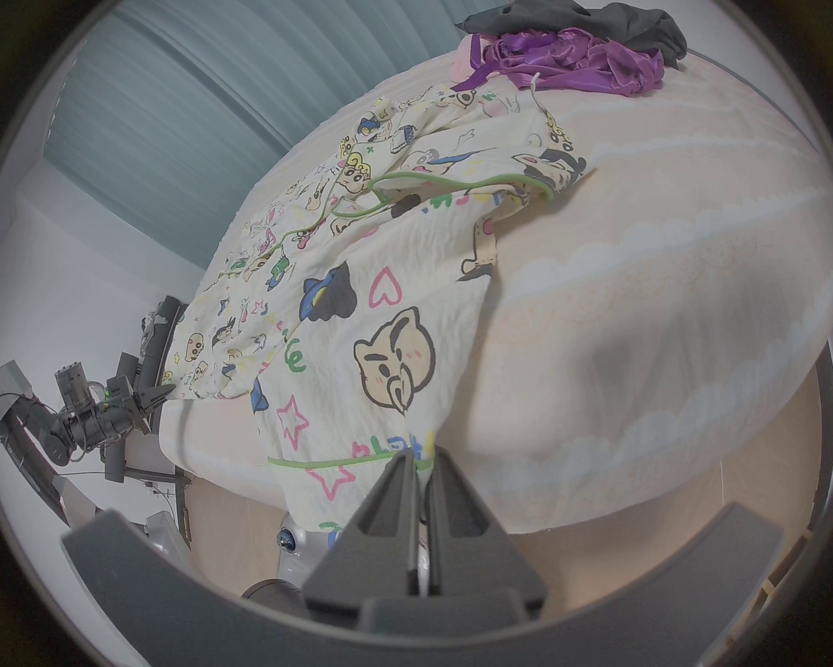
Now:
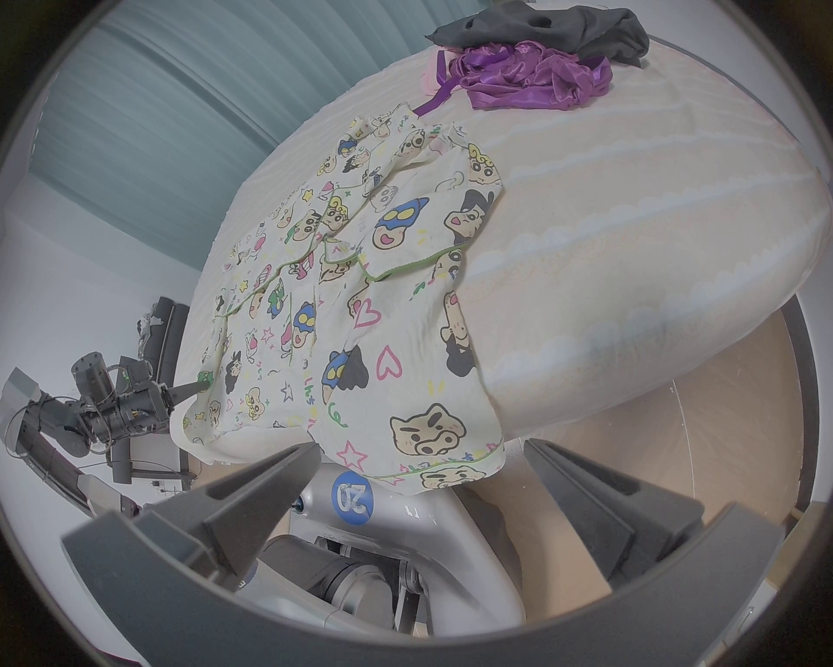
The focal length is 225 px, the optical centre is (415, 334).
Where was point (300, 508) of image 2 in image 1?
[291, 547]
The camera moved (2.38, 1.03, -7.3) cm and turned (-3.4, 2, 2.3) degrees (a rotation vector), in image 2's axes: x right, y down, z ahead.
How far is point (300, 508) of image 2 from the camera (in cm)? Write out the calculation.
Same point in image 1: (291, 547)
Lens distortion: too large to triangulate
Depth by eye ≈ 35.1 cm
